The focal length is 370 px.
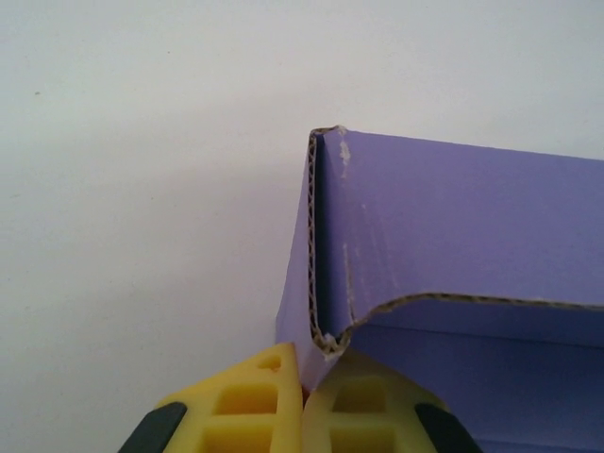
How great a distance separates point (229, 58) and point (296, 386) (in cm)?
21.8

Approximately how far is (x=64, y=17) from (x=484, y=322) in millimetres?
300

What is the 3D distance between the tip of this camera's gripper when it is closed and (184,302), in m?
0.07

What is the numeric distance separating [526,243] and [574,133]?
0.21 metres

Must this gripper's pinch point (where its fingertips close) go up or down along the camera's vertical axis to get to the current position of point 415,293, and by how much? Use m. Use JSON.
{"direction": "up", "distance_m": 0.022}

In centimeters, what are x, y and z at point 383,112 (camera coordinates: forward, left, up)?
(22.3, -5.1, 6.9)

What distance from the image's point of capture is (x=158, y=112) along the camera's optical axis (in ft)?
0.67

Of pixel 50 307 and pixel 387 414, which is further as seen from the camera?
pixel 50 307

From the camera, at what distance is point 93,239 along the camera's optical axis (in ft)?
0.53

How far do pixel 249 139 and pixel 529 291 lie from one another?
0.522 ft

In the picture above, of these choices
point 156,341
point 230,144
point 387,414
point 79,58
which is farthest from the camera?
point 79,58

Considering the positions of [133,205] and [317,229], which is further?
[133,205]

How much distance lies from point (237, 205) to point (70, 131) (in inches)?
3.88

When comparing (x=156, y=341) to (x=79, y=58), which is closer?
(x=156, y=341)

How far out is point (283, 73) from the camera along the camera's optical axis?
23.3 centimetres

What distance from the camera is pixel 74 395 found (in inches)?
5.09

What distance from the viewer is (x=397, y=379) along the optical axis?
0.07 meters

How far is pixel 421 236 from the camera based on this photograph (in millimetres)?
76

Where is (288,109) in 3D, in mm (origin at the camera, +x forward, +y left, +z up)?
(216, 6, 69)

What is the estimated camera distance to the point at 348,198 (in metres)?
0.08

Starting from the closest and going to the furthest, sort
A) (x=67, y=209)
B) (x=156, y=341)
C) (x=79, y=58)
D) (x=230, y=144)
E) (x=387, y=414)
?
(x=387, y=414) < (x=156, y=341) < (x=67, y=209) < (x=230, y=144) < (x=79, y=58)

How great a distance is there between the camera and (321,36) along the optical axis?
258 mm

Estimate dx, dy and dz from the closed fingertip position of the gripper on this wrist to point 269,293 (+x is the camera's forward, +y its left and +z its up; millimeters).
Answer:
(63, 14, 6)

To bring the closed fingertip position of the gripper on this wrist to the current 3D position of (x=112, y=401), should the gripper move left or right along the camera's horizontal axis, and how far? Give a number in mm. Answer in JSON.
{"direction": "left", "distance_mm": 68}

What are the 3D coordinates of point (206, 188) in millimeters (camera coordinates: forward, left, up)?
(181, 45, 19)

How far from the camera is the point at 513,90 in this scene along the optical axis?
250mm

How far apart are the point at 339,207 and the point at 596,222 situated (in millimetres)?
64
